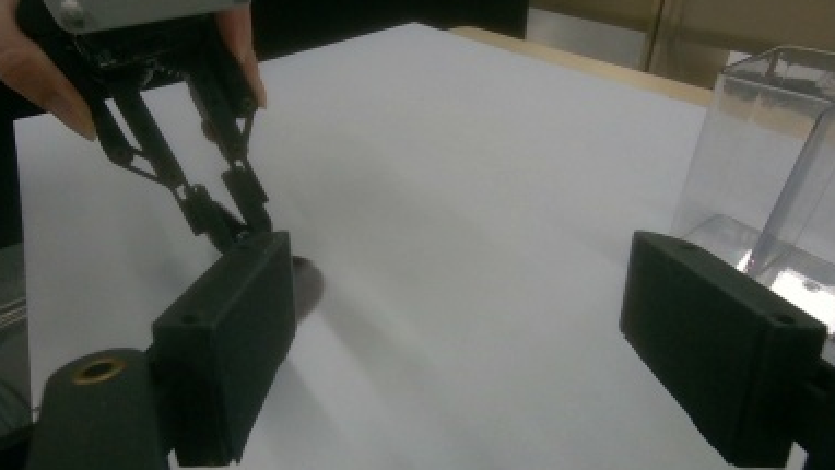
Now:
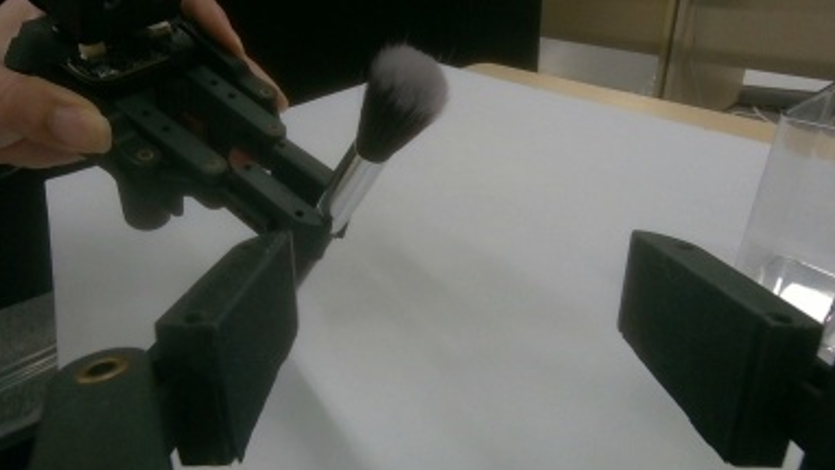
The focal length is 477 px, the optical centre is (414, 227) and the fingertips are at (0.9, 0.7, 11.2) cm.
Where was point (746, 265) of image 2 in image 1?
[684, 221]
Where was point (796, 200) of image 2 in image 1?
[731, 157]
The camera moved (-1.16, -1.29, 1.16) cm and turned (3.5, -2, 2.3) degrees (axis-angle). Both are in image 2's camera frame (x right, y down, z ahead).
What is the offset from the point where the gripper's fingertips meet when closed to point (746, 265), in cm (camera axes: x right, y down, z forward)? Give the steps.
Same point in image 1: (684, 221)
Lens distortion: small
Without the rotation = (684, 221) rotated by (-3.5, 2, -2.3) degrees = (707, 239)
Disparity in x = 707 - 746 = -39 px
Pixels from centre = 707 - 414 = 293 px
Depth = (focal length × move right - pixels from centre × move ahead) / disparity = (477 × (-1.16) - 293 × 1.16) / (-39) = (-553.32 - 339.88) / (-39) = -893.2 / (-39) = 22.9 cm
Right of the camera ≈ 16.1 cm
Down from the camera ≈ 1.9 cm
Offset = (right, down, depth) - fingertips = (16.1, 1.9, 22.9) - (0.9, 0.7, 11.2) = (15.2, 1.2, 11.7) cm
Is that point where the fingertips would close? no
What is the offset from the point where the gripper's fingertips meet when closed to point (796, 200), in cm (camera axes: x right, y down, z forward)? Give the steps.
Same point in image 1: (731, 157)
Lens distortion: small
Without the rotation = (731, 157) rotated by (-3.5, 2, -2.3) degrees = (750, 172)
Disparity in x = 750 - 796 = -46 px
Pixels from centre = 750 - 414 = 336 px
Depth = (focal length × move right - pixels from centre × move ahead) / disparity = (477 × (-1.16) - 336 × 1.16) / (-46) = (-553.32 - 389.76) / (-46) = -943.08 / (-46) = 20.5 cm
Right of the camera ≈ 16.6 cm
Down from the camera ≈ -1.2 cm
Offset = (right, down, depth) - fingertips = (16.6, -1.2, 20.5) - (0.9, 0.7, 11.2) = (15.7, -1.9, 9.3) cm
Is that point where the fingertips would close? no
